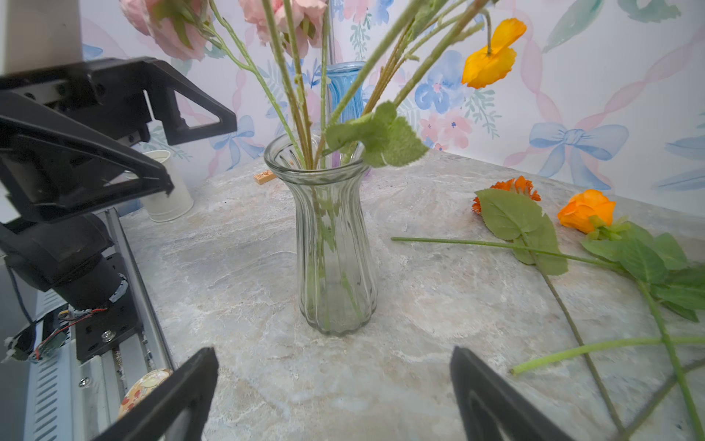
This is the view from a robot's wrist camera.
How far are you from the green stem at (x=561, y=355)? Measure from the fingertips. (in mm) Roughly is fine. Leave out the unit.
315
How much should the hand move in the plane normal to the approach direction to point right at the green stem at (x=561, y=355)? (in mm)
246 to the right and 157 down
